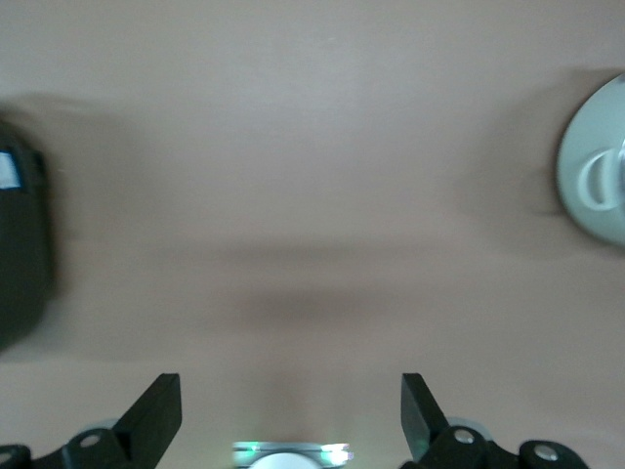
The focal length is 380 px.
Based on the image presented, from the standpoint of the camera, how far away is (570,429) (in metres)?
0.66

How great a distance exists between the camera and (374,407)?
657 mm

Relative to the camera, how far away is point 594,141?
1.553ft

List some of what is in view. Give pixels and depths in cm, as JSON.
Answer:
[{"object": "black cooker", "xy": [21, 254], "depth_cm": 50.6}, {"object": "pot", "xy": [596, 171], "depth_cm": 46.0}]

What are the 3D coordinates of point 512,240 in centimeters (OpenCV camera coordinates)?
(30.6, 0.3, 58.6)

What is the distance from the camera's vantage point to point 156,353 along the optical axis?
0.64 m

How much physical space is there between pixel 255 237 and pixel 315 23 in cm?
31.8

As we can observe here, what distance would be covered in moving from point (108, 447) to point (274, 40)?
1.771 feet

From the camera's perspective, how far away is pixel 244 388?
651 millimetres

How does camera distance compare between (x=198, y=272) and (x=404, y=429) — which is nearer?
(x=404, y=429)

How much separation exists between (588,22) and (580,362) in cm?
52.4

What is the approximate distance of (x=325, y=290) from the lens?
609mm

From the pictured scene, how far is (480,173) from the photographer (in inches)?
22.18

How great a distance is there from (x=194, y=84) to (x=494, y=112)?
0.43m

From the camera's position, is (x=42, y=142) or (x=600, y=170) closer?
(x=600, y=170)

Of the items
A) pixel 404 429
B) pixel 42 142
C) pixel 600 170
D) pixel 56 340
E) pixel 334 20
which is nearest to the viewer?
pixel 404 429

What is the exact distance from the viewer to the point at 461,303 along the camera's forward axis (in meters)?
0.61

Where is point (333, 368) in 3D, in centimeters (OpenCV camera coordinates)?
(3.0, 22.0, 64.0)
